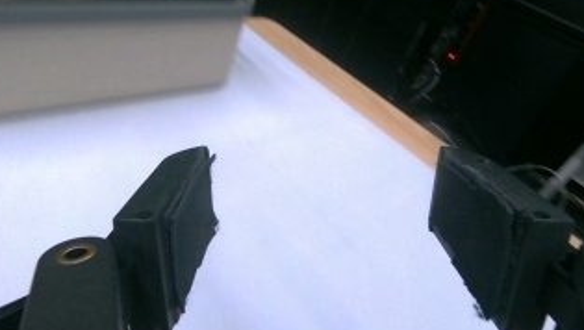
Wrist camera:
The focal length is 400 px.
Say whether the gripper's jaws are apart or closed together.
The gripper's jaws are wide apart.
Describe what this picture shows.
Two dark gripper jaws reach over a white surface with a wooden edge, with part of a grey bin-like container at the upper left and a dark area with cables to the right.
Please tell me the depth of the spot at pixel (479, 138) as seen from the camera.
67.4 inches.
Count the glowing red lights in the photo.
There is one glowing red light.
